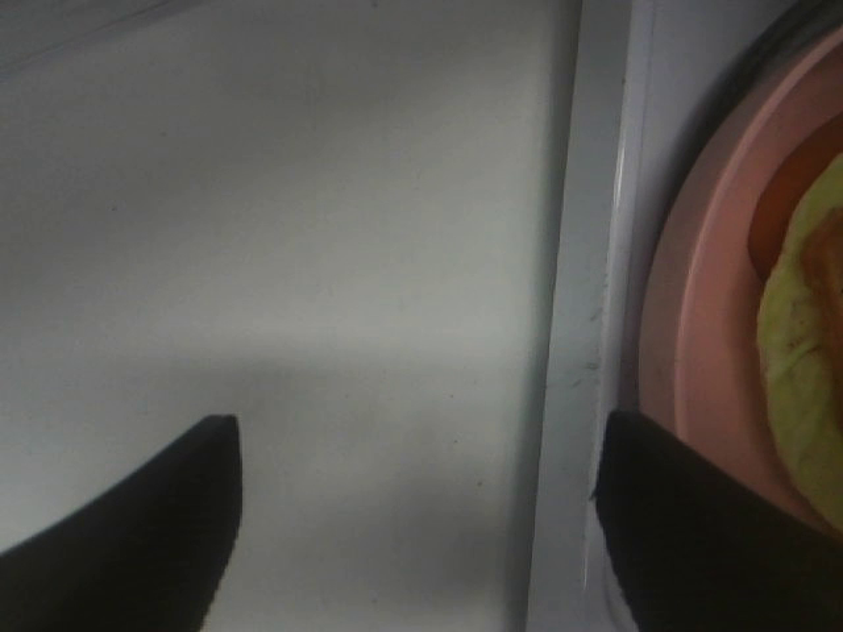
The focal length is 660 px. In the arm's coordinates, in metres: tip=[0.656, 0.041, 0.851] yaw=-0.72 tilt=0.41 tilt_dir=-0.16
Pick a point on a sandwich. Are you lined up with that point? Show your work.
Sandwich: at (806, 356)
Where the gripper would land: (306, 339)
Error right in the picture ≈ 0.135 m
Error up in the picture ≈ 0.000 m
Picture right, in the arm's axes = (cos(yaw), sin(yaw)) = (cos(-0.72), sin(-0.72)) = (0.752, -0.659)
Picture up, in the arm's axes = (-sin(yaw), cos(yaw)) = (0.659, 0.752)
Move = error right × picture right + error up × picture up = 0.135 × (0.752, -0.659) + 0.000 × (0.659, 0.752) = (0.102, -0.089) m
New position = tip + move = (0.656, 0.041) + (0.102, -0.089) = (0.758, -0.048) m
Distance to move = √(0.102² + (-0.089)²) = 0.135 m
Lined up (within 0.02 m)? 0.135 ≥ 0.02, so no
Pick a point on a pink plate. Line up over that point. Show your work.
Pink plate: at (698, 342)
Where the gripper would land: (306, 339)
Error right in the picture ≈ 0.109 m
Error up in the picture ≈ 0.004 m
Picture right, in the arm's axes = (cos(yaw), sin(yaw)) = (cos(-0.72), sin(-0.72)) = (0.752, -0.659)
Picture up, in the arm's axes = (-sin(yaw), cos(yaw)) = (0.659, 0.752)
Move = error right × picture right + error up × picture up = 0.109 × (0.752, -0.659) + 0.004 × (0.659, 0.752) = (0.085, -0.069) m
New position = tip + move = (0.656, 0.041) + (0.085, -0.069) = (0.741, -0.028) m
Distance to move = √(0.085² + (-0.069)²) = 0.109 m
Lined up before the move (within 0.02 m)? 0.109 ≥ 0.02, so no
